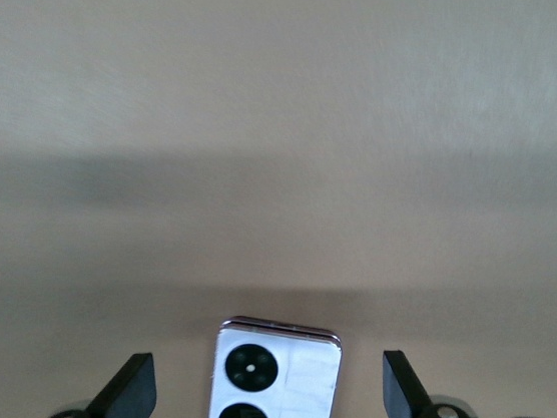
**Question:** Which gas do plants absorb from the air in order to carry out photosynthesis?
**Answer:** Plants absorb carbon dioxide from the air for photosynthesis.

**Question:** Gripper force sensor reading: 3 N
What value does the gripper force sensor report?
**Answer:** It reports 3 N.

**Question:** Let me know the depth of the phone at 273,401. [centimeters]
**Answer:** 22.4

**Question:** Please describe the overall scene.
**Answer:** The view is dominated by a plain, slightly glossy surface in a brownish-grey tone, with soft bands of light and shadow across it. Near the bottom edge, a pale device with dark round lenses is partly in view between two dark gripper fingers.

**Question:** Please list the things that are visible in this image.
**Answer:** The image shows a smartphone, two dark gripper fingers and a smooth, brownish-grey surface.

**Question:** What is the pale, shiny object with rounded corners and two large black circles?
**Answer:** It appears to be a smartphone with its rear cameras facing upwards.

